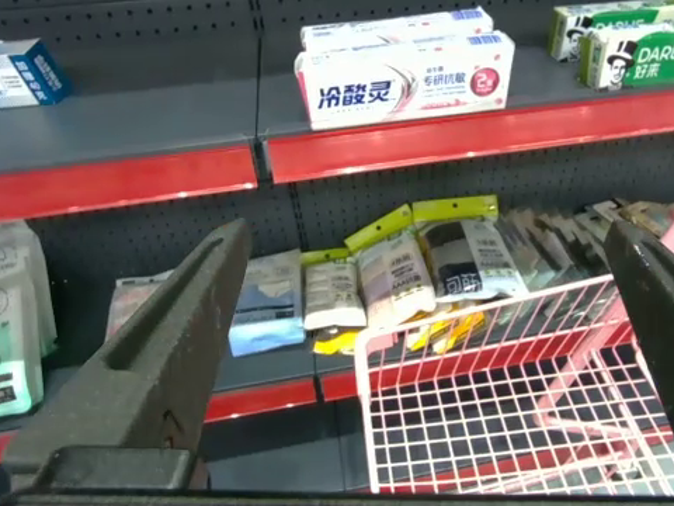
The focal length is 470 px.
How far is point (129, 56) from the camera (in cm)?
58.1
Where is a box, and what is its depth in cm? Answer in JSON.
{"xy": [0, 75], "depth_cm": 45.9}
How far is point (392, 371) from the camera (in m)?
0.745
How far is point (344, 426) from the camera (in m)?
1.044
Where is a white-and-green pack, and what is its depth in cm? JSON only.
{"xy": [649, 55], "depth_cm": 46.4}
